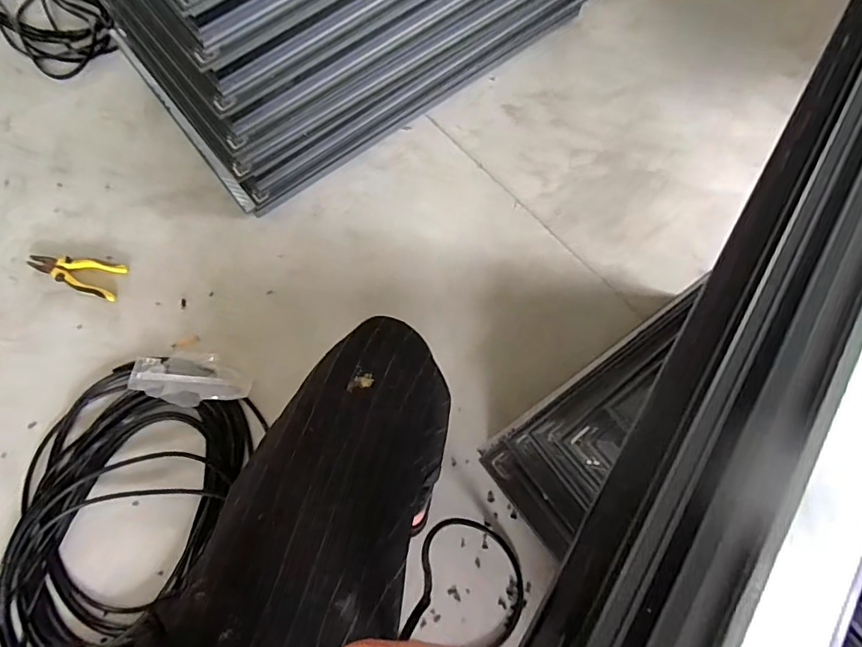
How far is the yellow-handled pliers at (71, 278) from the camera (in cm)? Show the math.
Opposite edges: (27, 263), (115, 293)
True size across the line of sight ≈ 18.1 cm
Size in pixels = √((115 - 27)² + (293 - 263)²) = 93 px
Focal length ≈ 510 px
Depth = focal length × true size / size in pixels = 510 × 18.1 / 93 = 99.3 cm
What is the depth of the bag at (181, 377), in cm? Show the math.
Opposite edges: (127, 385), (250, 385)
True size across the line of sight ≈ 22.2 cm
Size in pixels = 250 - 127 = 123 px
Depth = focal length × true size / size in pixels = 510 × 22.2 / 123 = 92.0 cm
